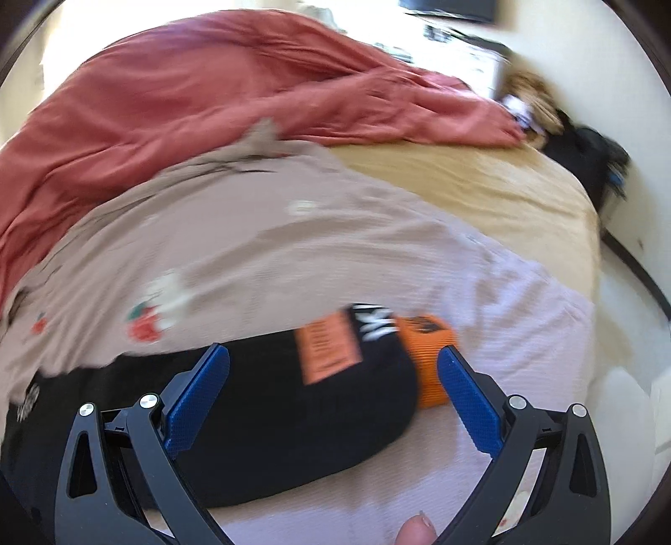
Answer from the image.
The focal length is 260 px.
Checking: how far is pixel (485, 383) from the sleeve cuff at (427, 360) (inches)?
3.5 inches
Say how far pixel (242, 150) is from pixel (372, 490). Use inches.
20.4 inches
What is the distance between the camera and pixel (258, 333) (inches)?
8.2 inches
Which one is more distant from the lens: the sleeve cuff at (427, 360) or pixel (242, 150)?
Pixel (242, 150)
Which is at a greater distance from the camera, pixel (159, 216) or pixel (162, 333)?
Pixel (159, 216)
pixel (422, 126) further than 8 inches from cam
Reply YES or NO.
YES
